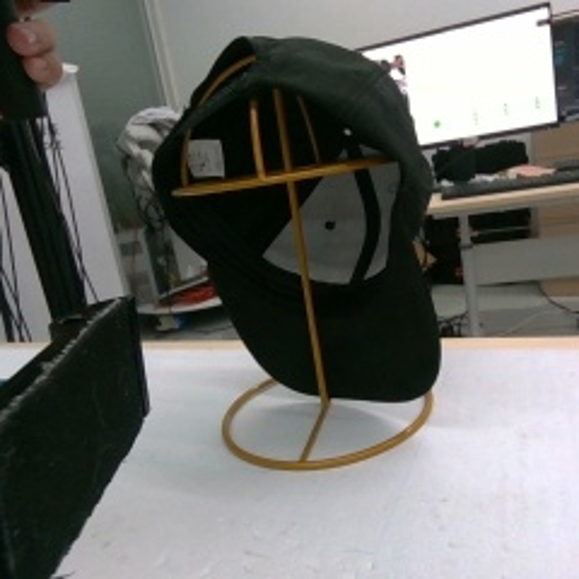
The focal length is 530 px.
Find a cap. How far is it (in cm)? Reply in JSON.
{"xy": [331, 107], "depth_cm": 27.7}
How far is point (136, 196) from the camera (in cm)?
291.4
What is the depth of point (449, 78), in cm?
165.6
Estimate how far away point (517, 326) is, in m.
2.22
